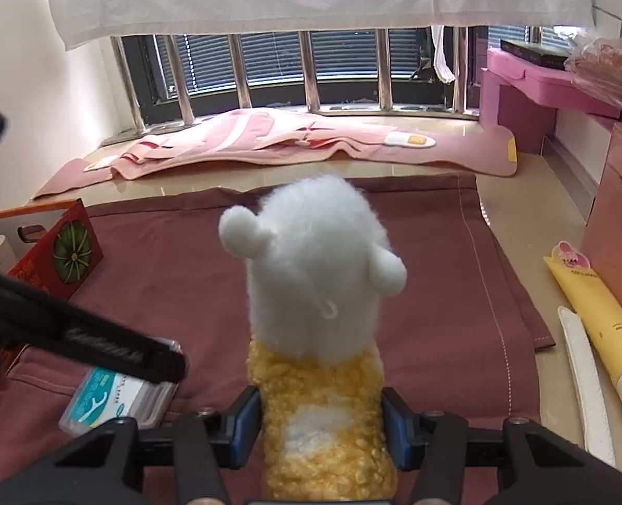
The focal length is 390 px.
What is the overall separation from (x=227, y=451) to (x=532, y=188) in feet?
1.455

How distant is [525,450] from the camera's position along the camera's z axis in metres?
0.066

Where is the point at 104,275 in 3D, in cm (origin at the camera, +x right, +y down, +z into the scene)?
(-20.2, 1.7, 34.1)

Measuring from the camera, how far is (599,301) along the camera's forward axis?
8.58 inches

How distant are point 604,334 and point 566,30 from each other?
50.9 centimetres

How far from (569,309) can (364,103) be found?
0.606m

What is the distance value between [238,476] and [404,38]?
751 millimetres

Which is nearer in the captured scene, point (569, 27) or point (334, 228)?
point (334, 228)

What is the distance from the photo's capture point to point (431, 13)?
1.586 feet

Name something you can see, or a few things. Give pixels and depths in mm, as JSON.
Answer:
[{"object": "red carton", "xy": [65, 255], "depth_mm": 316}, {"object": "plush toy", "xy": [315, 292], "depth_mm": 108}, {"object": "yellow tube", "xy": [606, 328], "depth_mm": 197}, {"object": "maroon cloth", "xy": [424, 292], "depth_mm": 273}]

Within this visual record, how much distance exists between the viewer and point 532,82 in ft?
1.204

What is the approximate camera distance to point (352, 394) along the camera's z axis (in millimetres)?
117

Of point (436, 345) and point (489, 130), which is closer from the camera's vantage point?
point (436, 345)

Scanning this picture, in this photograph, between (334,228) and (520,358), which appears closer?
(334,228)

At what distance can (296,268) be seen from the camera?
4.17 inches

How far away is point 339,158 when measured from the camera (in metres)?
0.501

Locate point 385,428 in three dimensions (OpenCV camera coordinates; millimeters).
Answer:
(24, 56, 112)

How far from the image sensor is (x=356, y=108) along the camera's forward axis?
67.6 centimetres
